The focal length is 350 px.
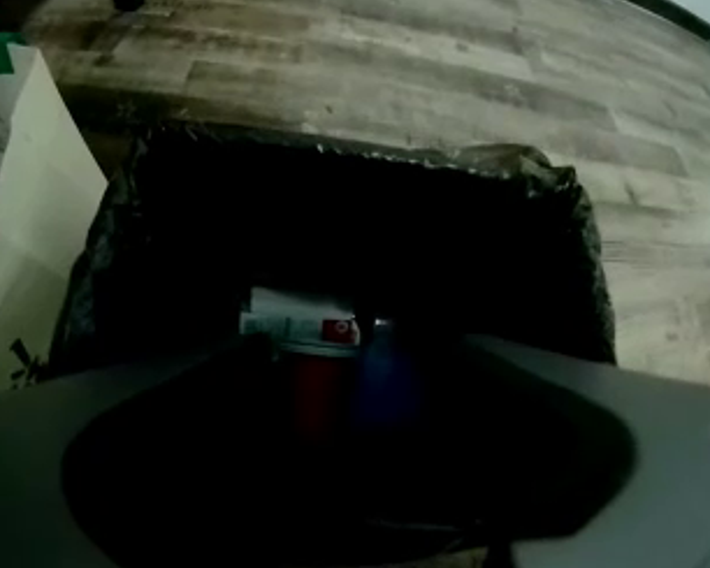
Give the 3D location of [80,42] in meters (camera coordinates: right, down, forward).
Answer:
(-0.553, -0.425, 0.465)

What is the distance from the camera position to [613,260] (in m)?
0.55

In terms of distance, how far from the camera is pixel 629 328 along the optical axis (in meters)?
0.52

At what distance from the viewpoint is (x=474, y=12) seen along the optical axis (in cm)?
68.9

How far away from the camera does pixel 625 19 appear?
898 mm

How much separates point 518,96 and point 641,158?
351mm

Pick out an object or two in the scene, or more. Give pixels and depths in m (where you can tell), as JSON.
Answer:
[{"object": "cup", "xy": [305, 321]}, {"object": "bin", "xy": [553, 246], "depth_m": 0.203}]

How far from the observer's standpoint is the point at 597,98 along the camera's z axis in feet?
2.24

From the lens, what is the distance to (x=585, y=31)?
2.582 feet

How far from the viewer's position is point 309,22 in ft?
1.89

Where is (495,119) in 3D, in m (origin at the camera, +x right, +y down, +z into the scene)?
(0.276, -0.303, 0.592)

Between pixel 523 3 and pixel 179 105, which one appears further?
pixel 523 3

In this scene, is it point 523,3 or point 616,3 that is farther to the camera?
point 616,3

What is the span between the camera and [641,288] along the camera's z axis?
55.0cm

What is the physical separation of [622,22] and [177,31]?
5.039 feet

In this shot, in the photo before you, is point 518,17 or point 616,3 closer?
point 518,17

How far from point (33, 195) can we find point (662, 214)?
0.96 meters

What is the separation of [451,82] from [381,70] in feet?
0.48
